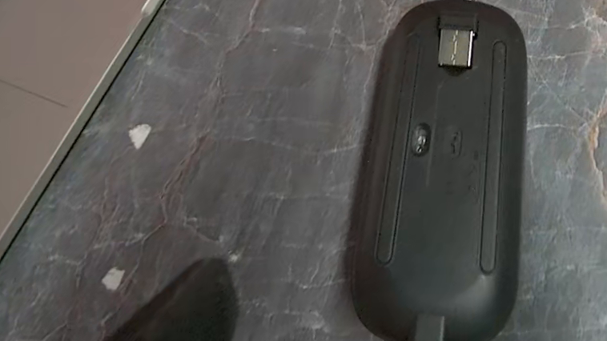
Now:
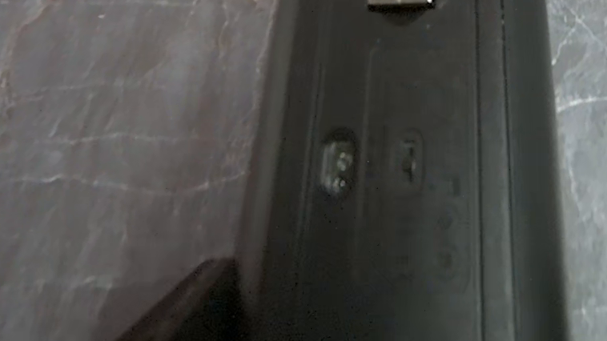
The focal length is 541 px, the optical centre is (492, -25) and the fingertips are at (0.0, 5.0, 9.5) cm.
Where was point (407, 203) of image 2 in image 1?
[452, 160]
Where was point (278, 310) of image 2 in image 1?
[390, 201]
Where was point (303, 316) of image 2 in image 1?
[402, 204]
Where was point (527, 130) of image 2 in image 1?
[511, 133]
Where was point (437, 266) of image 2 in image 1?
[464, 190]
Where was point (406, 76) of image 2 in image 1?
[455, 101]
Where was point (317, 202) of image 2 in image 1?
[410, 155]
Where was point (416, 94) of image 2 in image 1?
[459, 110]
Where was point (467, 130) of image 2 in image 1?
[482, 130]
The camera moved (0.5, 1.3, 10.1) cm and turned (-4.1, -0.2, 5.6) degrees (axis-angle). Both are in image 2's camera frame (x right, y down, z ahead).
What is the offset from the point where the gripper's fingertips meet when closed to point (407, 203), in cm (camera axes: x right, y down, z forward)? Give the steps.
Match in image 1: (452, 160)
Lens distortion: small, but non-square pixels can throw off triangulation
Depth ≈ 8.5 cm
Right of the camera ≈ -1.3 cm
Down from the camera ≈ 3.4 cm
From the fingertips = (right, down, depth) − fingertips = (-1.3, 3.4, 8.5) − (0.0, 5.0, 9.5) = (-1.3, -1.6, -1.0) cm
Between the fingers? no
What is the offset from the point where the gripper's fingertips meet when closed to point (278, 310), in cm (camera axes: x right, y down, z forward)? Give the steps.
Match in image 1: (390, 201)
Lens distortion: small
With the camera's turn undone = (390, 201) rotated by (4.1, 0.2, -5.6) degrees = (415, 165)
Disparity in y = 165 − 310 = -145 px
Pixels from centre = 165 − (-25) = 190 px
Depth = (focal length × move down − pixels from centre × move ahead) / disparity = (541 × 1.3 − 190 × 10.1) / (-145) = (703.3 − 1919) / (-145) = -1215.7 / (-145) = 8.4 cm
Right of the camera ≈ -3.3 cm
Down from the camera ≈ 4.9 cm
From the fingertips = (right, down, depth) − fingertips = (-3.3, 4.9, 8.4) − (0.0, 5.0, 9.5) = (-3.3, -0.1, -1.1) cm
Between the fingers? maybe
